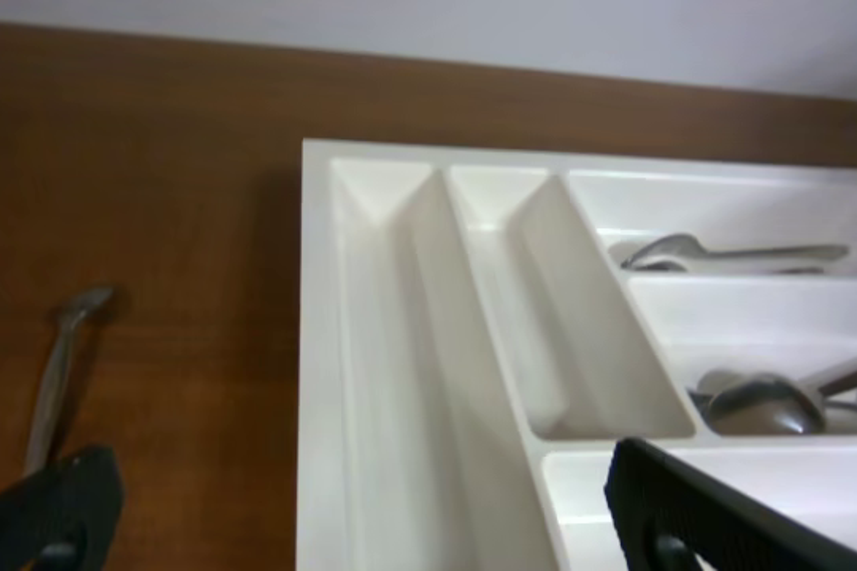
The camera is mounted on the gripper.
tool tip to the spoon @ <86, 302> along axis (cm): 18.3
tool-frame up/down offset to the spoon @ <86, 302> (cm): down 6.2
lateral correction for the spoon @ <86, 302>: left
